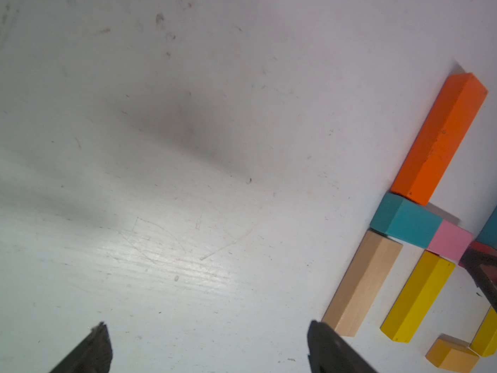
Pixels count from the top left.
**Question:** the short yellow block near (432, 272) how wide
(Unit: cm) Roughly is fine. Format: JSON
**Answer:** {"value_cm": 3}

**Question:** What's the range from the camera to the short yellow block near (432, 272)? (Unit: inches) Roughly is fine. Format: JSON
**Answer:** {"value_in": 9}

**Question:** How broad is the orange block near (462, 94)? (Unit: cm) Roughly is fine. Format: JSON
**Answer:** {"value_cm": 3}

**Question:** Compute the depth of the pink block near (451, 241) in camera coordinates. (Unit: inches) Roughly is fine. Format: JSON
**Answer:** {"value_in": 8}

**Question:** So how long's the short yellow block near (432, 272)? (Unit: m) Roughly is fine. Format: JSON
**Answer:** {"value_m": 0.09}

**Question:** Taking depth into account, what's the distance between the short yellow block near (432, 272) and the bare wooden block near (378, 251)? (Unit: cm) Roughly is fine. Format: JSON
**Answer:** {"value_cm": 9}

